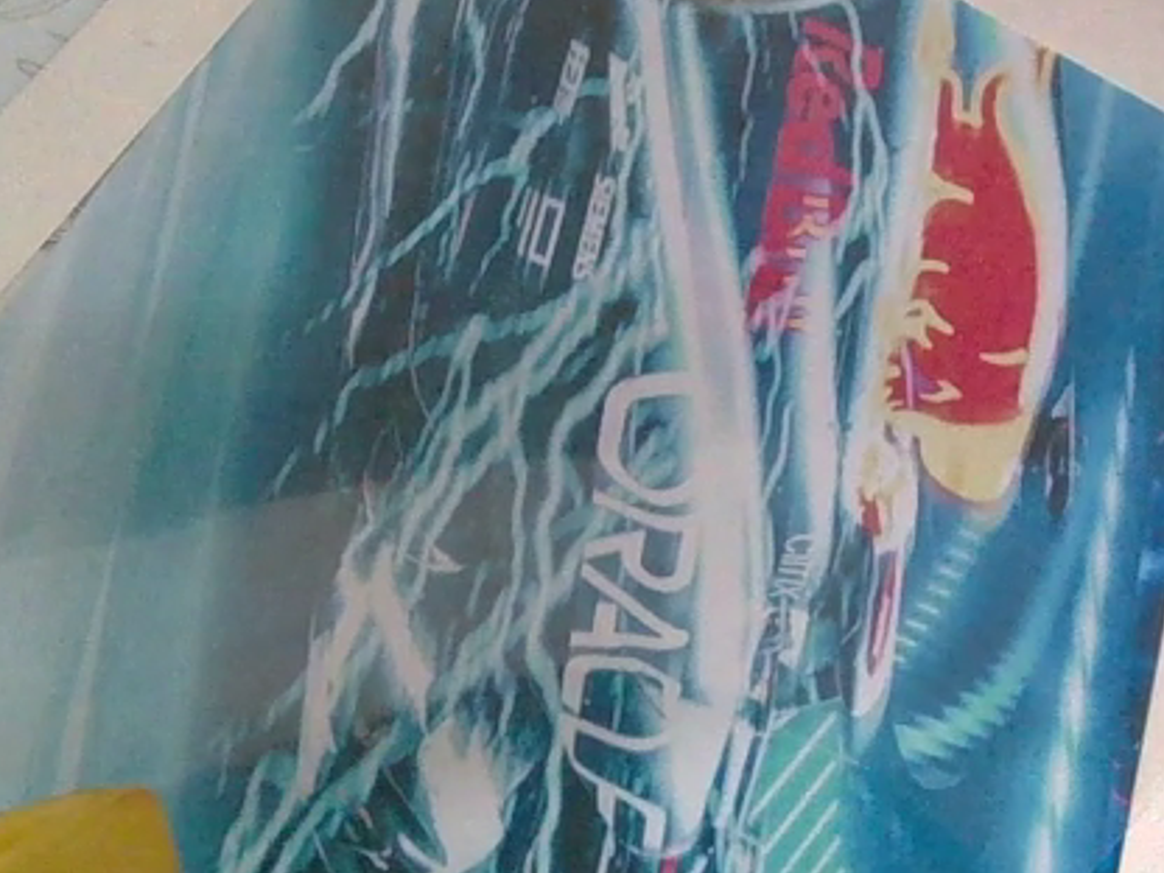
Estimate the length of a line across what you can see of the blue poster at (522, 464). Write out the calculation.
True size ≈ 25.1 cm
Opposite edges: (48, 249), (1138, 744)
Size in the image = √((1138 − 48)² + (744 − 249)²) = 1197 px
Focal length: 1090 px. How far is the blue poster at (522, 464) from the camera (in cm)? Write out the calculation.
Depth = focal length × true size / size in the image = 1090 × 25.1 / 1197 = 22.9 cm
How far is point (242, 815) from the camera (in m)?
0.19
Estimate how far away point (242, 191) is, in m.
0.23
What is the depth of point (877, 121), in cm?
29.1
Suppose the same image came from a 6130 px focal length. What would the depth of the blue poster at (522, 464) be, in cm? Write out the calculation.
Depth = focal length × true size / size in the image = 6130 × 25.1 / 1197 = 128.5 cm
